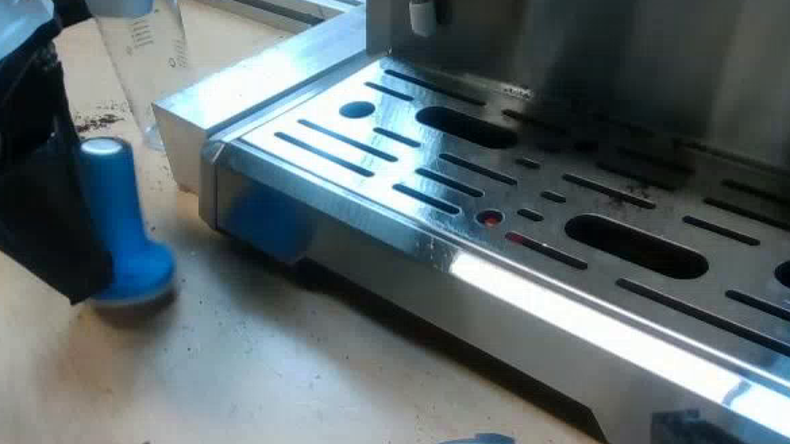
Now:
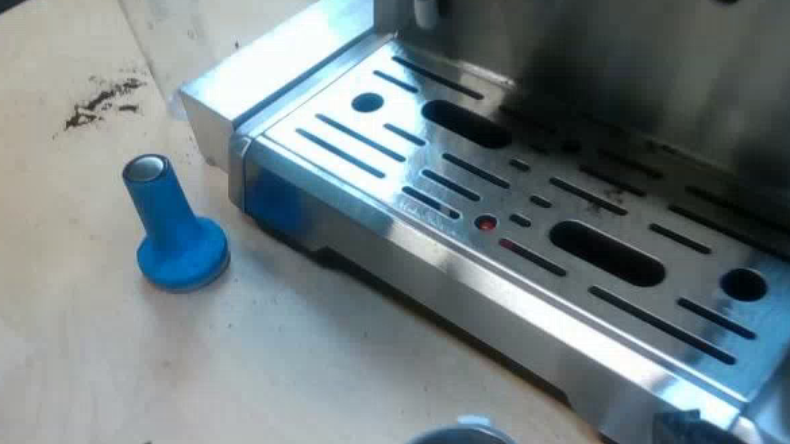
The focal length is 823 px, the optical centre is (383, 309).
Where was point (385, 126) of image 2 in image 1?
[375, 129]
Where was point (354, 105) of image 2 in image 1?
[342, 112]
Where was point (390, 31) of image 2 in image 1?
[384, 50]
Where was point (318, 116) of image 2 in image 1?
[300, 122]
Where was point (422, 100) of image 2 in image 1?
[417, 107]
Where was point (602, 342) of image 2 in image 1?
[636, 338]
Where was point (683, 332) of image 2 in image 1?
[738, 326]
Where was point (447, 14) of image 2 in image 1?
[446, 23]
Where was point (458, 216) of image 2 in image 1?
[457, 211]
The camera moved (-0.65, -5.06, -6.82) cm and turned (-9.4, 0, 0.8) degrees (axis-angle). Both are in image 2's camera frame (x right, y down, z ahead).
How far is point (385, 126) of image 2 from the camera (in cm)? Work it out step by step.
Same point in image 1: (375, 129)
Lens distortion: small
Corrected for the turn = (375, 129) rotated by (9.4, 0, -0.8) degrees = (371, -19)
Parallax in y = -19 − 126 = -145 px
Pixels from centre = -19 − 309 = -328 px
Depth = (focal length × move down − pixels from centre × move ahead) ÷ parallax = (823 × (-5.06) − (-328) × (-6.82)) ÷ (-145) = (-4164.38 − 2236.96) ÷ (-145) = -6401.34 ÷ (-145) = 44.1 cm
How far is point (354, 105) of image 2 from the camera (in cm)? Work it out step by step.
Same point in image 1: (342, 112)
Lens distortion: small
Corrected for the turn = (342, 112) rotated by (9.4, 0, -0.8) degrees = (336, -37)
Parallax in y = -37 − 105 = -142 px
Pixels from centre = -37 − 309 = -346 px
Depth = (focal length × move down − pixels from centre × move ahead) ÷ parallax = (823 × (-5.06) − (-346) × (-6.82)) ÷ (-142) = (-4164.38 − 2359.72) ÷ (-142) = -6524.1 ÷ (-142) = 45.9 cm
